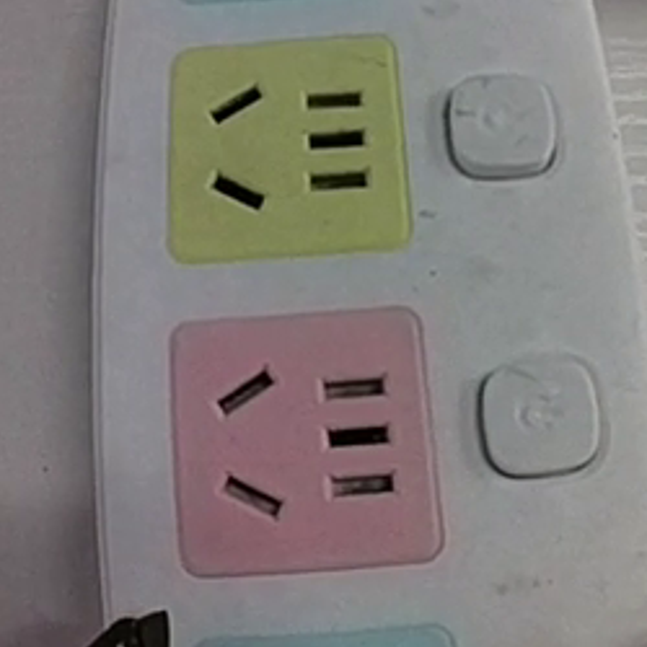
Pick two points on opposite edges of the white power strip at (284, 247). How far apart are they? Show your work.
Actual size ≈ 7.5 cm
Endpoints: (99, 266), (629, 213)
Size in pixels = √((629 - 99)² + (266 - 213)²) = 533 px
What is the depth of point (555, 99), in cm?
12.9
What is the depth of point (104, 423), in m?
0.108
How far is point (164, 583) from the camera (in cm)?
10.1
